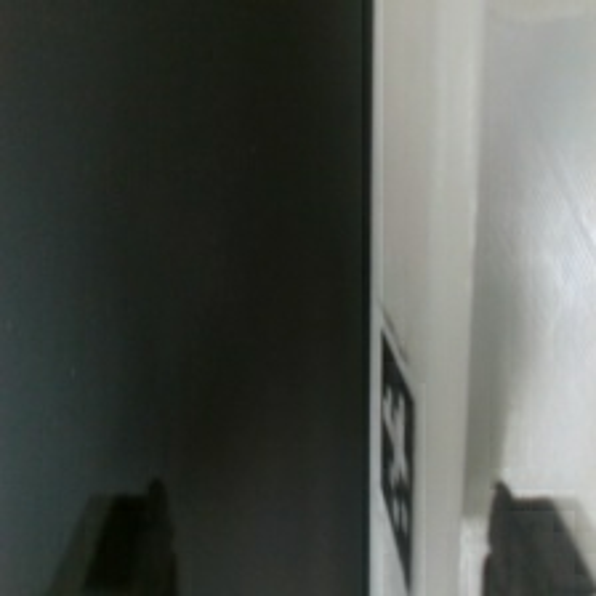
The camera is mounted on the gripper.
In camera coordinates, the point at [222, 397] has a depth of 10 cm.
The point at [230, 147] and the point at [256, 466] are 4 cm apart.
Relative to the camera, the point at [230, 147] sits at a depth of 9 cm.
